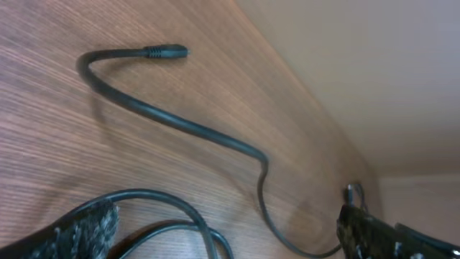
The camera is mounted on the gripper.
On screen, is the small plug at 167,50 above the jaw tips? yes
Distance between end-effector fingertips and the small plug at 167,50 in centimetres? 14.9 cm
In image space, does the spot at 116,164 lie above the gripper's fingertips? yes
